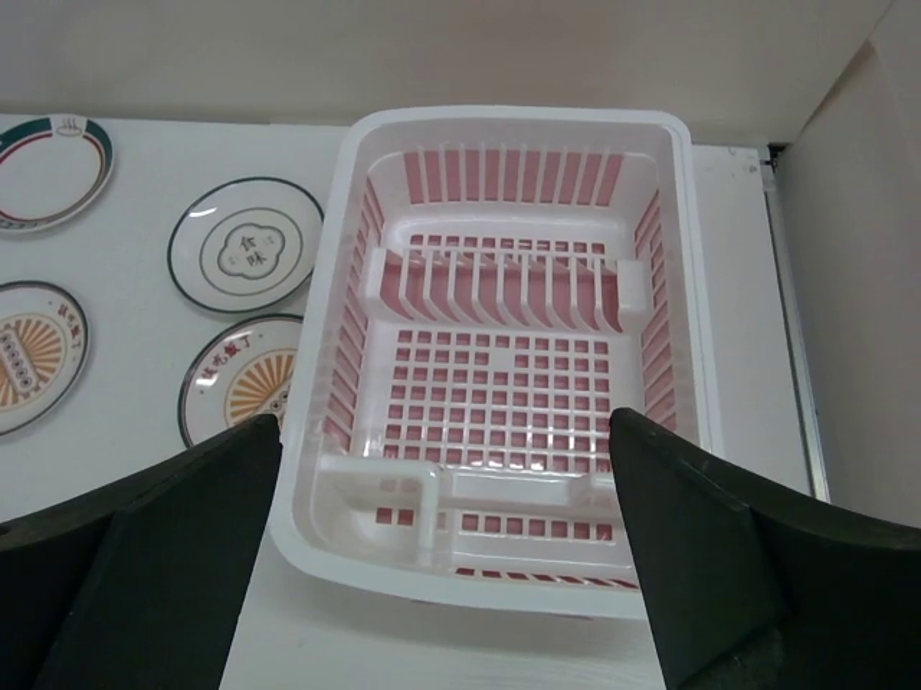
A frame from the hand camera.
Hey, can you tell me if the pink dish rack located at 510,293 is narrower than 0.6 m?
yes
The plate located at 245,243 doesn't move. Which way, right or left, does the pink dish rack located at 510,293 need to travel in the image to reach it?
left
